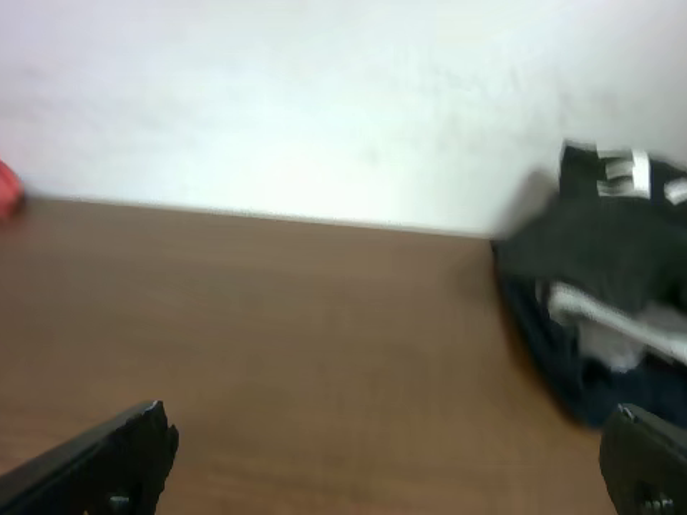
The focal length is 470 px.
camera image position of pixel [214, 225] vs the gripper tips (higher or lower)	higher
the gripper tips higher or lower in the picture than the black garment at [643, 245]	lower
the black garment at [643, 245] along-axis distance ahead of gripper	270 mm
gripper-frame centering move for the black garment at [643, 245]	204 mm right / 74 mm down
